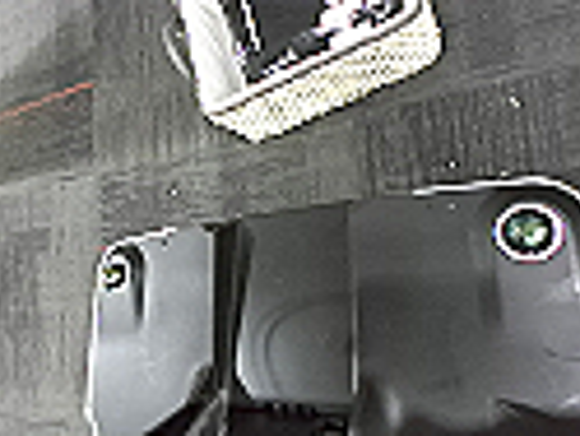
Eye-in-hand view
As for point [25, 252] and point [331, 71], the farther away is point [25, 252].
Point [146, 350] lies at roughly 55 centimeters from the camera.
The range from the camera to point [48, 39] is 117 centimeters.
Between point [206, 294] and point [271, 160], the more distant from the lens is point [271, 160].
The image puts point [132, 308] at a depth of 57 centimeters.
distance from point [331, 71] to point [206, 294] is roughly 39 centimeters
